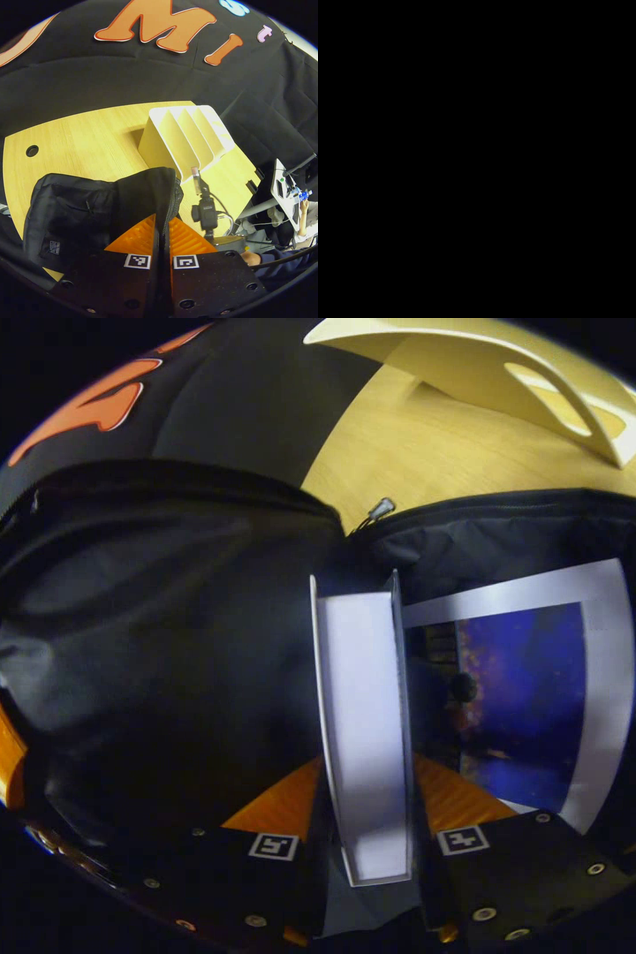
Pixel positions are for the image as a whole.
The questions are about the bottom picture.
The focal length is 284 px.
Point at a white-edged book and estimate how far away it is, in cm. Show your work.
Pixel: (362, 715)
Edge pixels: (322, 732), (408, 726)
Span in pixels = sqrt((408 - 322)**2 + (732 - 726)**2) = 86 px
True span ~ 3.6 cm
Distance = focal length * true span / span in pixels = 284 * 3.6 / 86 = 11.9 cm
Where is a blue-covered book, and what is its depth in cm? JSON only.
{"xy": [542, 689], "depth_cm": 12.1}
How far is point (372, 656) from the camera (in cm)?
11.6
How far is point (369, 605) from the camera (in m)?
0.12
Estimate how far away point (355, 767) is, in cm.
10.8
